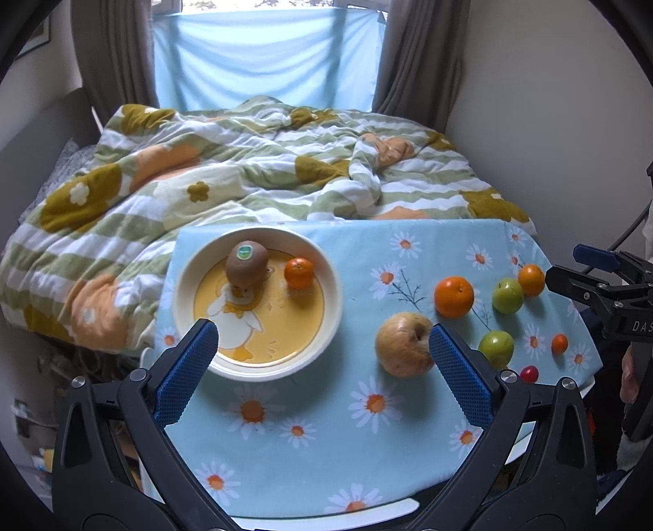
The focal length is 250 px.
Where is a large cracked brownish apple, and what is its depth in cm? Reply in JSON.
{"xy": [402, 338], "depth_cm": 22.4}
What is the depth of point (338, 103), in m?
1.362
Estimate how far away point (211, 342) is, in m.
0.099
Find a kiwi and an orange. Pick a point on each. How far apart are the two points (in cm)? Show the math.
Kiwi: pixel (245, 268), depth ≈ 28.4 cm
Orange: pixel (454, 293), depth ≈ 28.5 cm
Gap across the image ≈ 25.8 cm
Depth gap = 28.5 - 28.4 = 0.1 cm
Total distance = sqrt(gap across the image^2 + depth gap^2) = sqrt(25.8^2 + 0.1^2) = 25.8 cm
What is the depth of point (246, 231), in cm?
32.5
